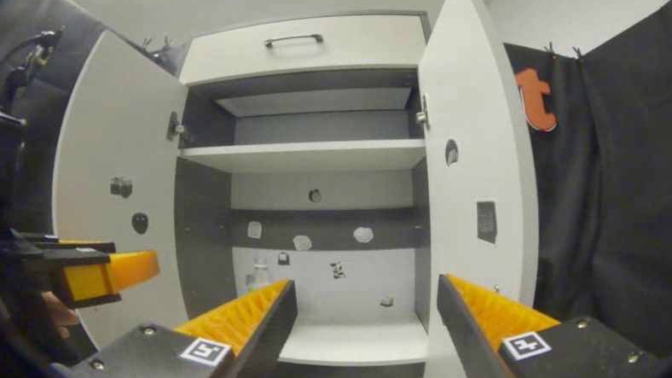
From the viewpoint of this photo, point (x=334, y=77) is 488 mm away.
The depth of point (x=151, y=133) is 384 mm.
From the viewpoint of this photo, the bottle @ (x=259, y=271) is 737 mm away.
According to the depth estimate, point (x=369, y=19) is 464 mm from the camera.
